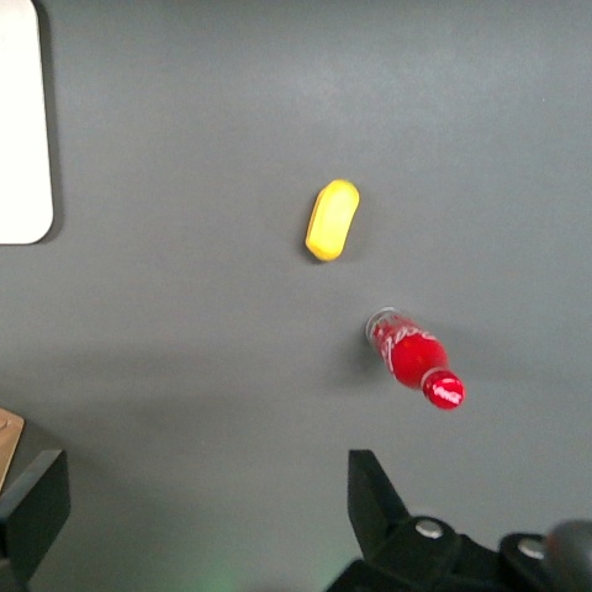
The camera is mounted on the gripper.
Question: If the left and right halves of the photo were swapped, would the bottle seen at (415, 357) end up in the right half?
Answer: no

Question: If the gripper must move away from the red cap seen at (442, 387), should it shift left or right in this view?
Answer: left

